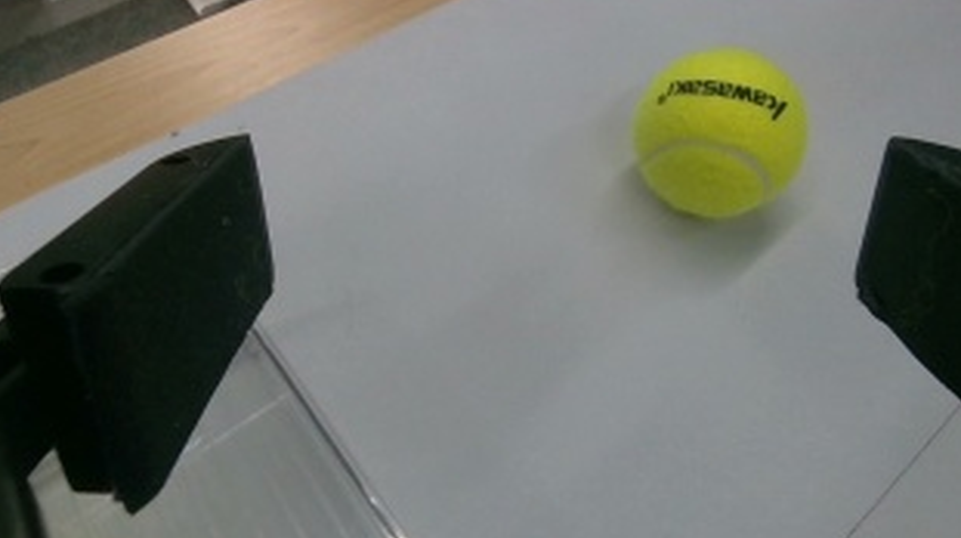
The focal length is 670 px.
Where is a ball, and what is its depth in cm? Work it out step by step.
Pixel: (721, 134)
Endpoints: (635, 132), (808, 132)
Size in pixels = 808 - 635 = 173 px
True size ≈ 6.3 cm
Distance = focal length · true size / size in pixels = 670 · 6.3 / 173 = 24.4 cm
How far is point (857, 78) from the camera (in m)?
0.34
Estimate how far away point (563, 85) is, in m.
0.33
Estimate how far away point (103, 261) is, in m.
0.06
